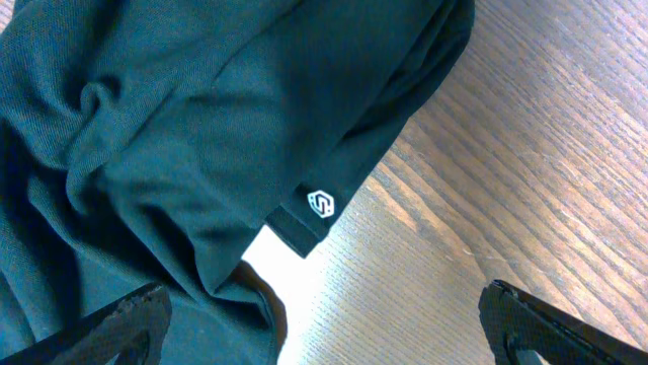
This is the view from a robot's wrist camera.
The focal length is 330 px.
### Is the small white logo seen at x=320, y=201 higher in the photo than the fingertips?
Yes.

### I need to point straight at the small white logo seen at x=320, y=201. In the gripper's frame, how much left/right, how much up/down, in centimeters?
In gripper coordinates, pointing the fingers straight at the small white logo seen at x=320, y=201 calls for a shift of 0.3 cm left and 2.8 cm down.

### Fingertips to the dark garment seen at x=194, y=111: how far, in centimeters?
Measured at the fingertips, my distance to the dark garment seen at x=194, y=111 is 13.3 cm.

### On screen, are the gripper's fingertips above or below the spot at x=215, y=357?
In the image, the gripper's fingertips are above the spot at x=215, y=357.

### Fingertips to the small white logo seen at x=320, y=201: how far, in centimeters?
Measured at the fingertips, my distance to the small white logo seen at x=320, y=201 is 11.2 cm.

